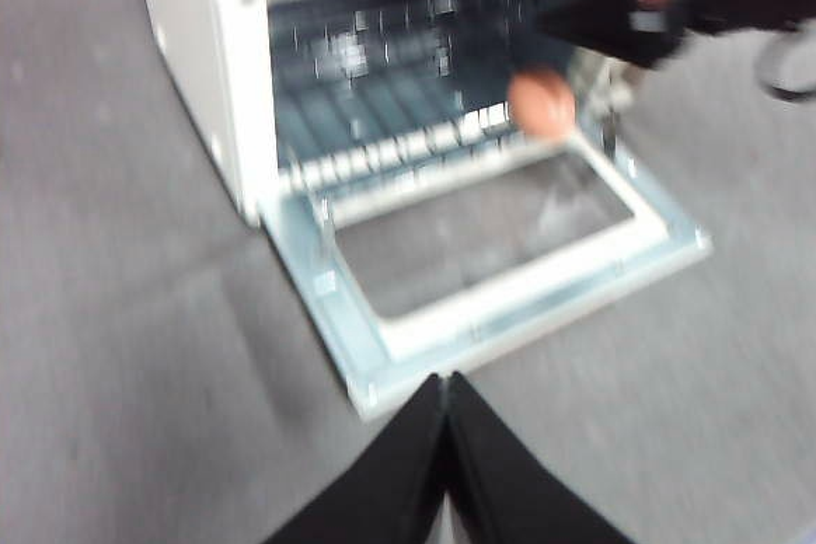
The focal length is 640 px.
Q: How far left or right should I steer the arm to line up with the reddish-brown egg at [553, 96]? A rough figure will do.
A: 3 inches to the right
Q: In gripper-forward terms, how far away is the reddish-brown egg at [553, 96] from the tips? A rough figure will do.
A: 16 inches
